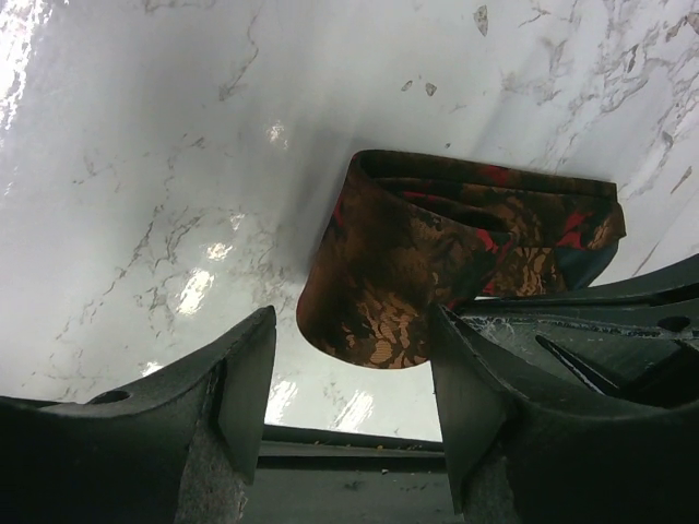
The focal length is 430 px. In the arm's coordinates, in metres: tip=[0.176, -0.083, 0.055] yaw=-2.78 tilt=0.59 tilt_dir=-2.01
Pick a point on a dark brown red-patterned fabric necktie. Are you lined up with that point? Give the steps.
Dark brown red-patterned fabric necktie: at (426, 229)
Going straight down, the gripper lands at: (335, 298)
Offset right in the image ≈ 0.029 m
Offset up in the image ≈ 0.028 m
Image right, in the arm's axes = (cos(yaw), sin(yaw)) = (cos(-2.78), sin(-2.78)) = (-0.935, -0.354)
Image up, in the arm's axes = (-sin(yaw), cos(yaw)) = (0.354, -0.935)
Move = offset right · image right + offset up · image up = 0.029 · (-0.935, -0.354) + 0.028 · (0.354, -0.935) = (-0.017, -0.036) m
New position = tip + move = (0.176, -0.083) + (-0.017, -0.036) = (0.159, -0.119) m
Distance to move = √((-0.017)² + (-0.036)²) = 0.040 m
Lined up (within 0.02 m)? 0.040 ≥ 0.02, so no
